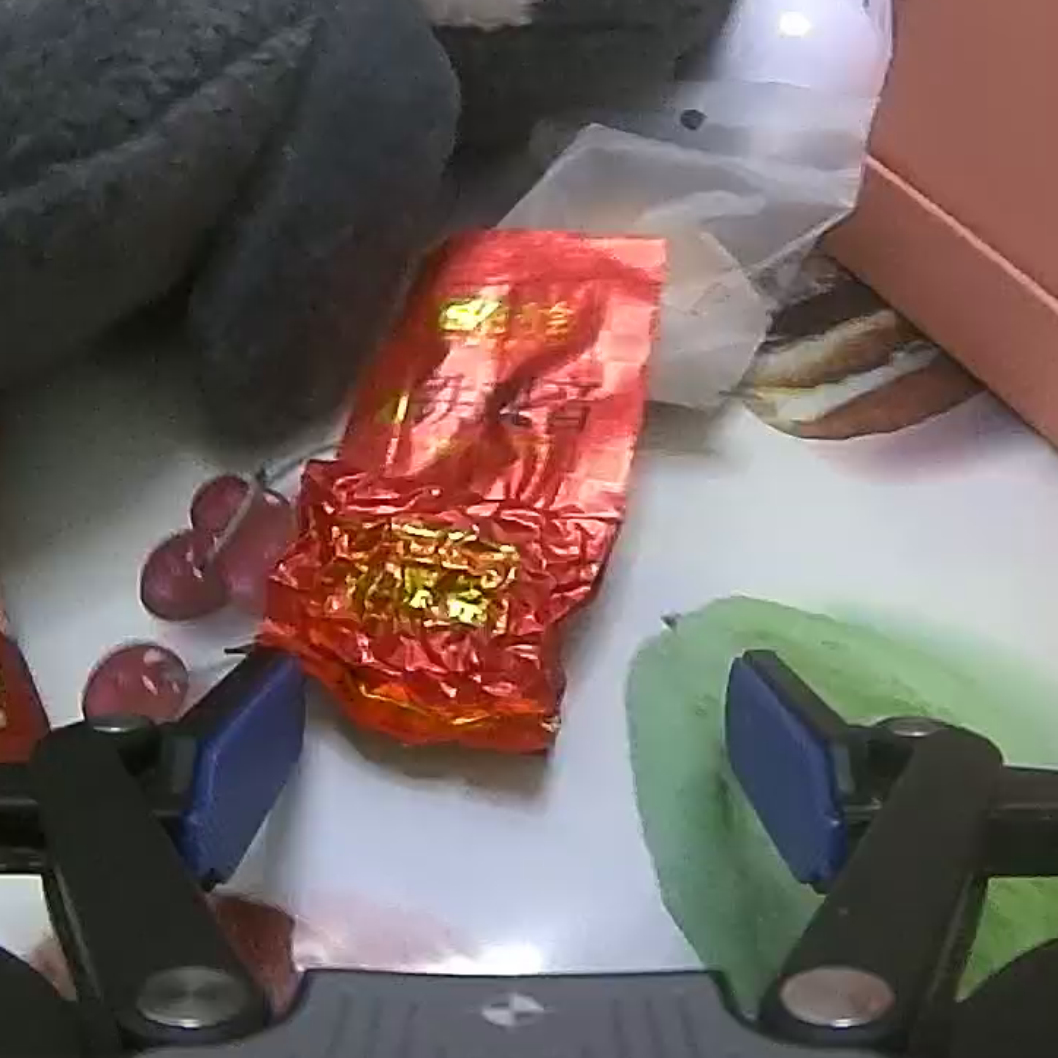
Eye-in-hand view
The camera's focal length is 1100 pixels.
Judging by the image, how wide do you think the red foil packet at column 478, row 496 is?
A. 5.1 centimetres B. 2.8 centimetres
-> A. 5.1 centimetres
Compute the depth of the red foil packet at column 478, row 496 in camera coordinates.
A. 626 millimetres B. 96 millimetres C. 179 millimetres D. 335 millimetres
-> C. 179 millimetres
